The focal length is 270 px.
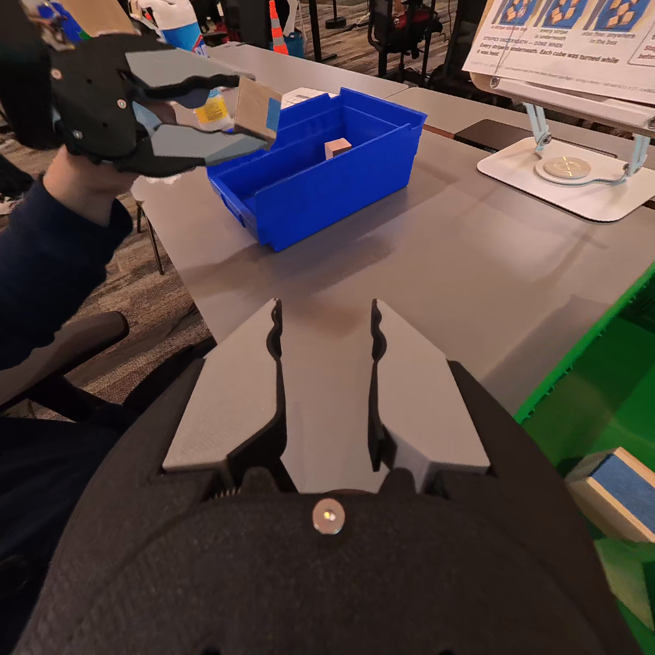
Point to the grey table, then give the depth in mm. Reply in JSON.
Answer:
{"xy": [425, 255], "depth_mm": 377}

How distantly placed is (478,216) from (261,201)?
1.038ft

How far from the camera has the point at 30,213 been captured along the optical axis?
0.275m

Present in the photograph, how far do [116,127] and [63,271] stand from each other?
0.606 feet

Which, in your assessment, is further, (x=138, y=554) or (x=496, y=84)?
(x=496, y=84)

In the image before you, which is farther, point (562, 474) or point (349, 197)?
point (349, 197)

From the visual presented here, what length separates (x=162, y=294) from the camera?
1.508m

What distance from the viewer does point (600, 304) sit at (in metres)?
0.303

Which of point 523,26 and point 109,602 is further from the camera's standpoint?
point 523,26

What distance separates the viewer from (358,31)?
14.372 feet

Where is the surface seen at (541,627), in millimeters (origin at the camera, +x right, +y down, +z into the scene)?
(30, 42, 38)

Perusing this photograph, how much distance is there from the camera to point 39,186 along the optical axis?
0.270 m

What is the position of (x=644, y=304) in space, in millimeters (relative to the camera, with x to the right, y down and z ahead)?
(324, -23, 281)

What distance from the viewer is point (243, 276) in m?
0.395

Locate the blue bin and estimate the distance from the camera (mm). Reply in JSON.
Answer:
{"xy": [319, 191], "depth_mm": 375}

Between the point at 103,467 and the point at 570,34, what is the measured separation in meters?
0.541

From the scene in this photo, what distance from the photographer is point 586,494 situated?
18.9cm

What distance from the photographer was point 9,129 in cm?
331.3

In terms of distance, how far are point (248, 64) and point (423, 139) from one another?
95.9 centimetres
